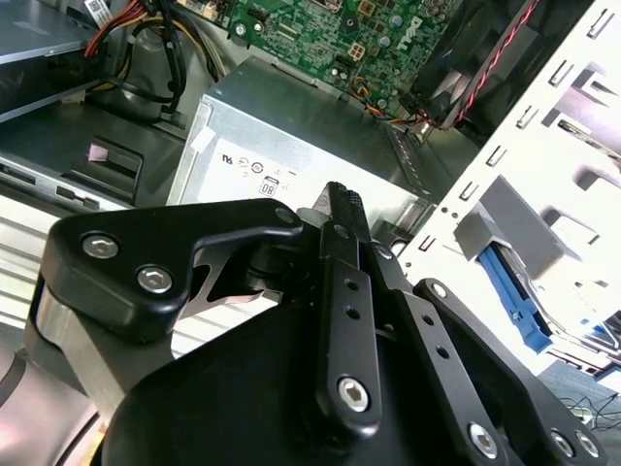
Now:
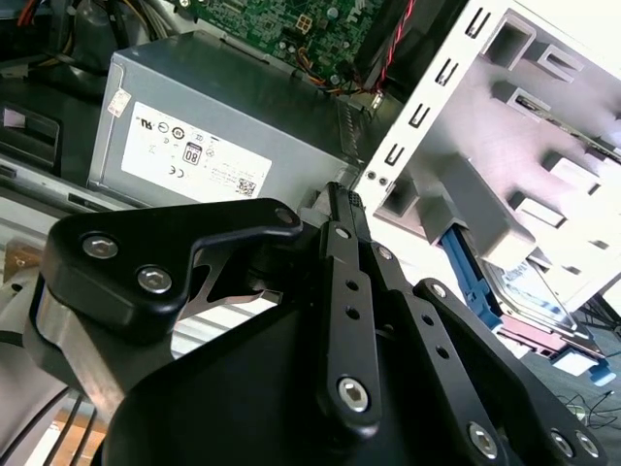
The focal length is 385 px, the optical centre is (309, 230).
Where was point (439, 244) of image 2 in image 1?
[477, 261]
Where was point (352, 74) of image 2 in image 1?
[417, 108]
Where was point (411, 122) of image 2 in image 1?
[488, 162]
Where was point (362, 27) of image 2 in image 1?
[411, 54]
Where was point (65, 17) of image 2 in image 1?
[123, 45]
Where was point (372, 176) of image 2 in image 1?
[445, 210]
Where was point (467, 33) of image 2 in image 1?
[549, 82]
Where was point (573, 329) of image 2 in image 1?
[616, 347]
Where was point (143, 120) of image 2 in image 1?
[224, 156]
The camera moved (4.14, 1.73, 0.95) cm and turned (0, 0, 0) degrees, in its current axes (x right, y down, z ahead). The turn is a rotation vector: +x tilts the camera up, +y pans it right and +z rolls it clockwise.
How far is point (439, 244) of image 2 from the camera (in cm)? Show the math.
Same point in image 1: (477, 261)
Lens distortion: small
Corrected for the turn = (477, 261) rotated by (0, 0, 0) degrees = (477, 261)
Shift in x = 477 - 439 = 38 px
Pixels from centre = 477 - 309 = 168 px
Depth = (focal length × move right - pixels from centre × move ahead) / shift = (385 × 4.14 - 168 × 0.95) / 38 = (1593.9 - 159.6) / 38 = 1434.3 / 38 = 37.7 cm
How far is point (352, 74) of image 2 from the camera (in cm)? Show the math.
Same point in image 1: (417, 108)
Lens distortion: small
Corrected for the turn = (417, 108) rotated by (0, 0, 0) degrees = (417, 108)
Shift in x = 417 - 352 = 65 px
Pixels from centre = 417 - 309 = 108 px
Depth = (focal length × move right - pixels from centre × move ahead) / shift = (385 × 4.14 - 108 × 0.95) / 65 = (1593.9 - 102.6) / 65 = 1491.3 / 65 = 22.9 cm
